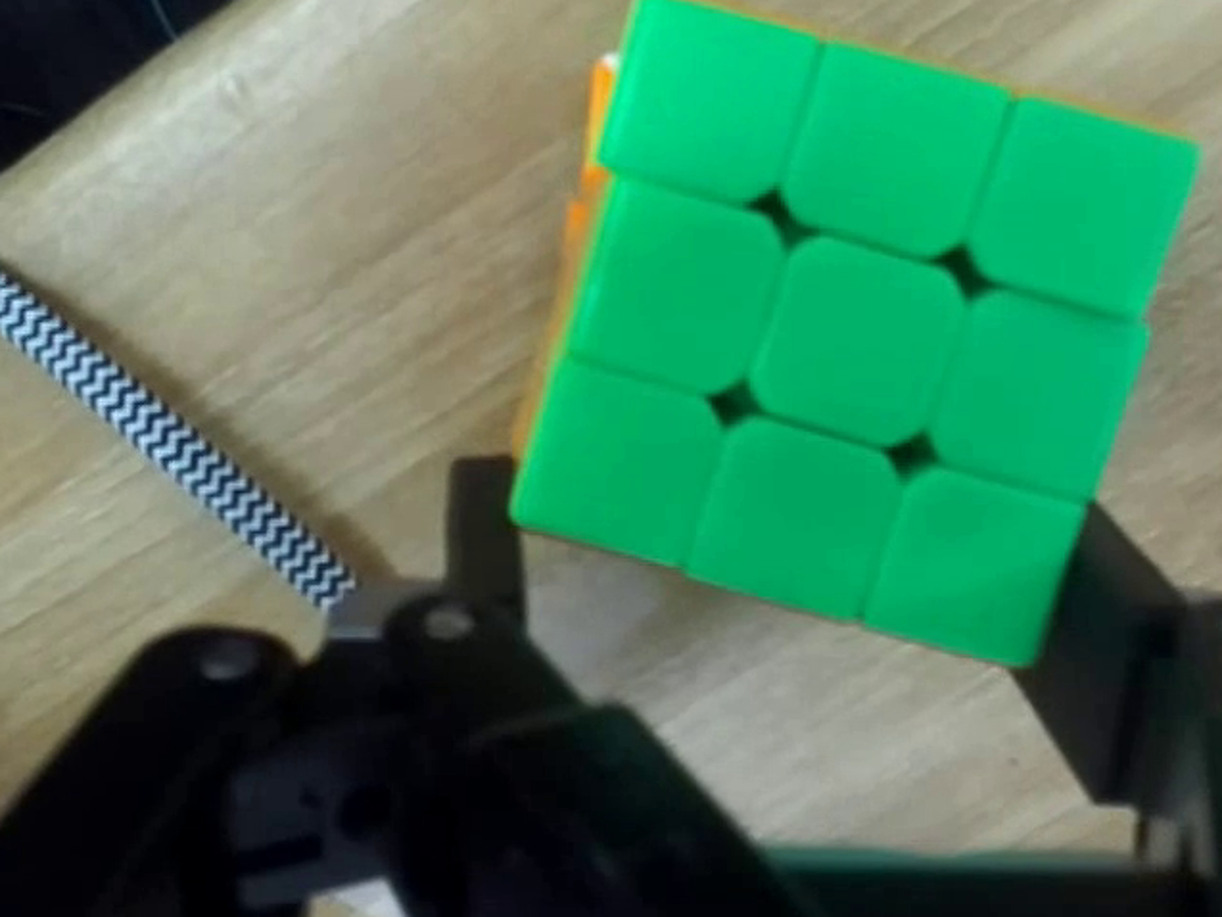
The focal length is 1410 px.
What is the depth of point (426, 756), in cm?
11.0
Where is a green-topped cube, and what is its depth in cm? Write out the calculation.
Position in the image: (797, 513)
Opposite edges: (709, 492), (882, 542)
Size in pixels = sqrt((882 - 709)^2 + (542 - 492)^2) = 180 px
True size: about 1.9 cm
Depth = focal length * true size / size in pixels = 1410 * 1.9 / 180 = 14.9 cm
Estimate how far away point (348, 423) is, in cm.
20.4
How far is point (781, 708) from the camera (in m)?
0.21
